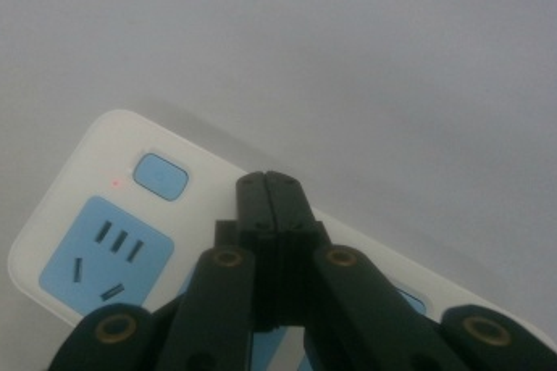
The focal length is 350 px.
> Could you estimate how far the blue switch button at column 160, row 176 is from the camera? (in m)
0.118 metres
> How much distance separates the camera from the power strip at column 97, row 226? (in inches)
4.5 inches
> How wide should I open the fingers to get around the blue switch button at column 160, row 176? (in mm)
11 millimetres
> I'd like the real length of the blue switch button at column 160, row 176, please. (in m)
0.019 metres
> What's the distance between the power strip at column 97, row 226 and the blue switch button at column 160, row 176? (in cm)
2.6 centimetres
